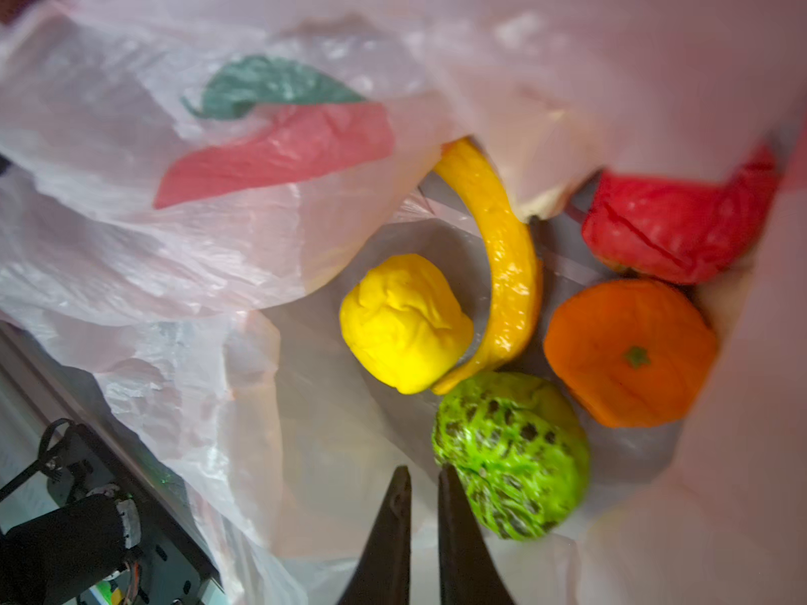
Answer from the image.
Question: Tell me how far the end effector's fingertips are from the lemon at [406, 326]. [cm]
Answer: 7.6 cm

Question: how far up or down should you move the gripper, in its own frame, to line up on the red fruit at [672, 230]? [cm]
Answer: 4.9 cm up

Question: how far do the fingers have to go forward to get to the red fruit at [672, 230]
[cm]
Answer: 6.4 cm

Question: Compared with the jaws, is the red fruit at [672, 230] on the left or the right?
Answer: right

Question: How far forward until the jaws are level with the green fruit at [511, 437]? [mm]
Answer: 41 mm

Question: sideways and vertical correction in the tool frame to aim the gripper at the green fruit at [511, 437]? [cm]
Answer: 4.0 cm right, 2.8 cm down

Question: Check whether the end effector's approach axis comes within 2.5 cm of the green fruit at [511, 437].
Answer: no

